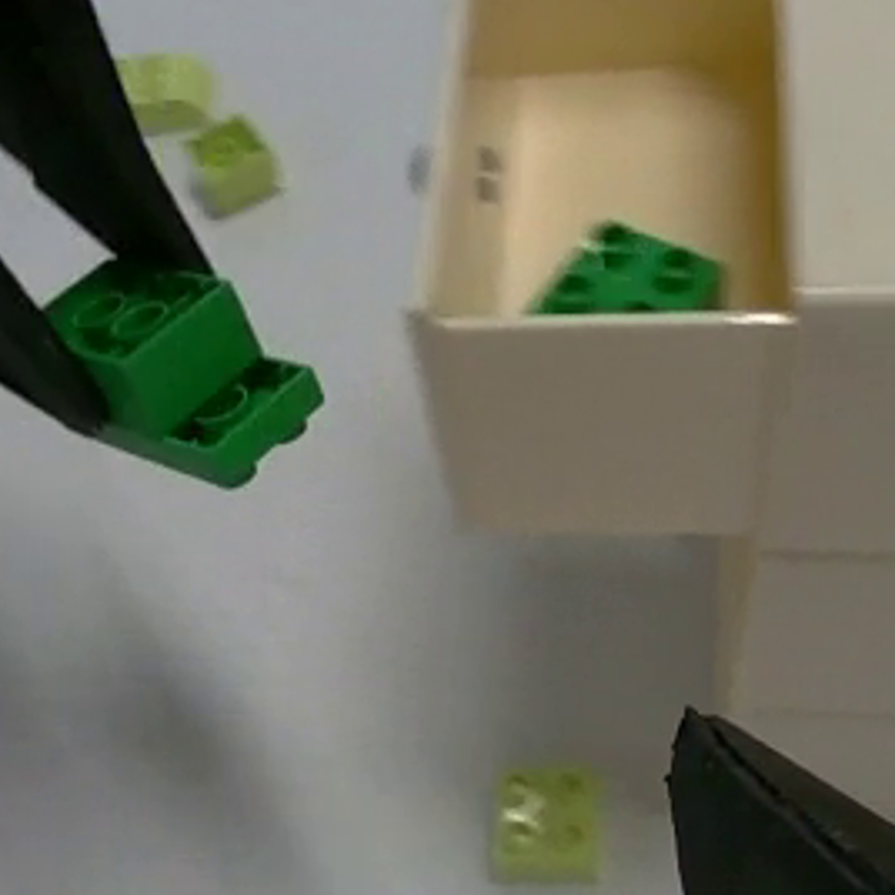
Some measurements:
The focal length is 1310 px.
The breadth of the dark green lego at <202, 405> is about 0.04 metres.
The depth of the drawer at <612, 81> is 0.35 metres.
